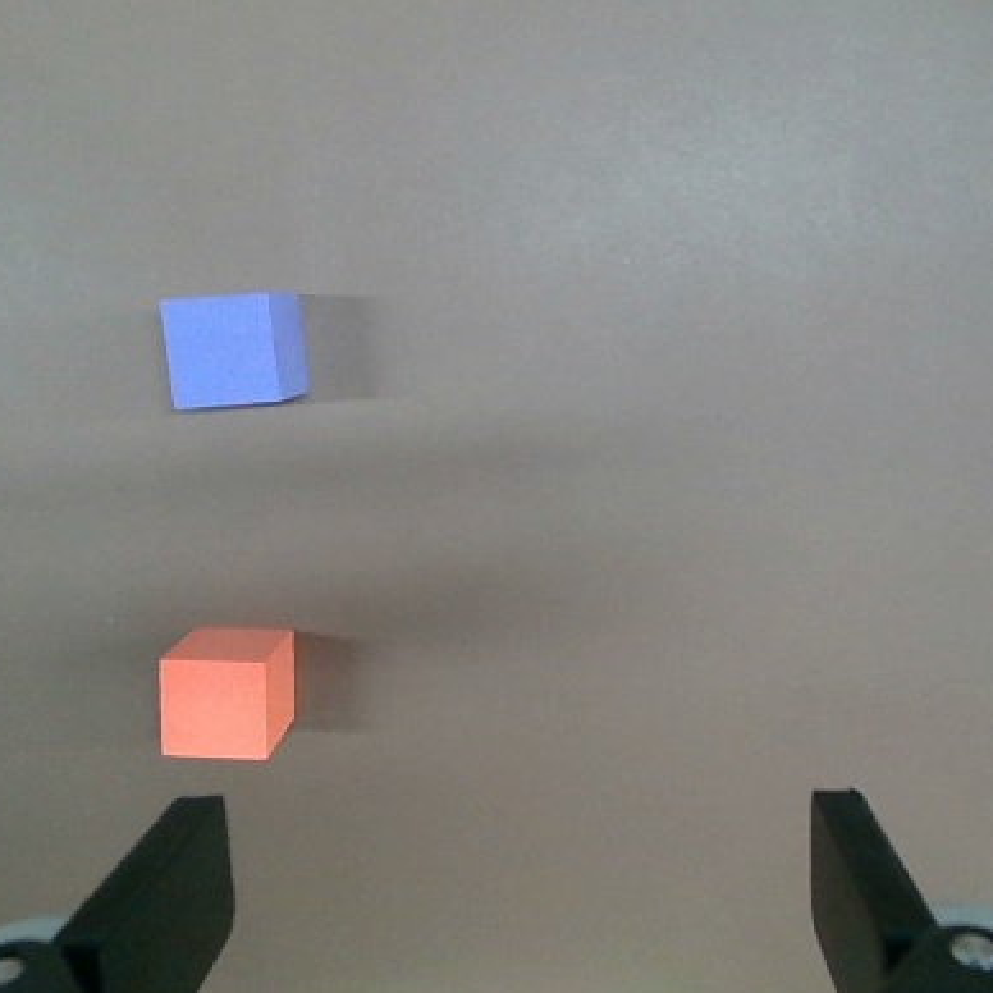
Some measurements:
Given a 0.2 meters finger opening, is the orange block seen at (x=226, y=676) narrow enough?
(1) No
(2) Yes
(2) Yes
The orange block seen at (x=226, y=676) remains still. In the picture, must the blue block seen at (x=236, y=351) travel down or up to get to it?
(1) up
(2) down
(2) down
Does the blue block seen at (x=236, y=351) measure less than 0.2 meters in width?
(1) Yes
(2) No
(1) Yes
camera fixed. does the blue block seen at (x=236, y=351) move left or right to get centred horizontally?
(1) right
(2) left
(1) right
Would moving the orange block seen at (x=226, y=676) left or right bring it to the horizontal centre of the image?
(1) right
(2) left
(1) right
